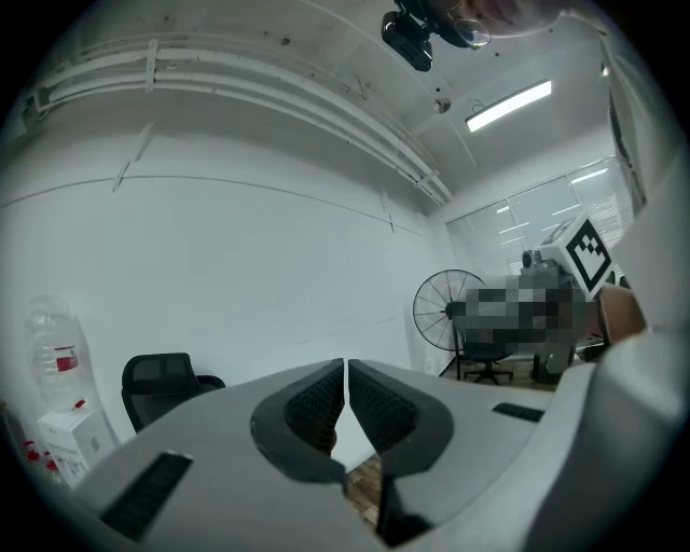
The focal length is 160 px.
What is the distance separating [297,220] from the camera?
1.150m

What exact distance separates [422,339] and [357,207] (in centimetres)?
165.5

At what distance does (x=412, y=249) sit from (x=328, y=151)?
162.1 centimetres

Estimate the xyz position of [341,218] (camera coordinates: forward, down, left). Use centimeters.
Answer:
(142.6, -53.3, 3.3)

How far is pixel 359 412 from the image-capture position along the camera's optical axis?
0.089m

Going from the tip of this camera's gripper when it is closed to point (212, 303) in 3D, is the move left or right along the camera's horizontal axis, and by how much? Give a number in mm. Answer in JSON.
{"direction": "left", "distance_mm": 704}

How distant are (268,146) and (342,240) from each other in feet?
3.679

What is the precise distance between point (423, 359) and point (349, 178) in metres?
2.263

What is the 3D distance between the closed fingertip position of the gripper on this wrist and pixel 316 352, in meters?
1.007

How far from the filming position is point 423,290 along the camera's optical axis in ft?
5.107

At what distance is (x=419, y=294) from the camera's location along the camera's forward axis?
1567 millimetres

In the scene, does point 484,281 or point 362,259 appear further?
point 484,281

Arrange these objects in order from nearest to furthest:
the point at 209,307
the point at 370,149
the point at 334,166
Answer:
the point at 209,307, the point at 370,149, the point at 334,166

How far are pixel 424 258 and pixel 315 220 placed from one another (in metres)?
1.740

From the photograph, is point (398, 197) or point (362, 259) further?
point (398, 197)

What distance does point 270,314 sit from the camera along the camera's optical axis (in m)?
0.890

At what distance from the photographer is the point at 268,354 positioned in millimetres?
826

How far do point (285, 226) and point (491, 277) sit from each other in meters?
2.791

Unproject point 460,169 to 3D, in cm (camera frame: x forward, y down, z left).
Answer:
(223.3, -192.2, -207.6)

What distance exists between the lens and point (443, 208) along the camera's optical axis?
2.559 m

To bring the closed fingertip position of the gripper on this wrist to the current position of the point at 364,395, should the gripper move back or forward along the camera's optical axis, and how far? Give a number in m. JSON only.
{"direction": "back", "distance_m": 0.027}

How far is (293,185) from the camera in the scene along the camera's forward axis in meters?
1.209

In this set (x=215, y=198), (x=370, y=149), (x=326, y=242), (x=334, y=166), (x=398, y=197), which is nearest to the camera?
(x=215, y=198)

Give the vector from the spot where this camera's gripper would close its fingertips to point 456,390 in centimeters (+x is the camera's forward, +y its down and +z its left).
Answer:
(-5.7, -0.5, -4.0)

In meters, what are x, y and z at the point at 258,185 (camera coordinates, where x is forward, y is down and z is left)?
(1.016, -0.666, 0.633)

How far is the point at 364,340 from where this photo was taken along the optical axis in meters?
1.251

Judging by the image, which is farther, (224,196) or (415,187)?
(415,187)
